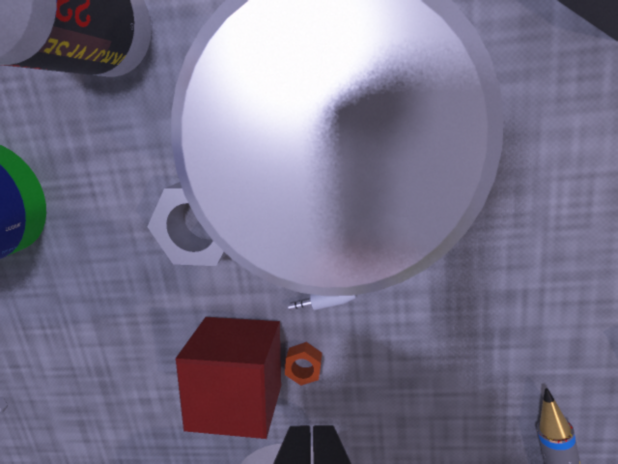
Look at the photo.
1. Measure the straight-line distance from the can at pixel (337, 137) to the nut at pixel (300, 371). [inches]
7.2in
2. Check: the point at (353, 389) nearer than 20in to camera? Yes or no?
yes
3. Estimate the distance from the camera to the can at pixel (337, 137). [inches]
3.0in
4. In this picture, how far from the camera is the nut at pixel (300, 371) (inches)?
9.1in
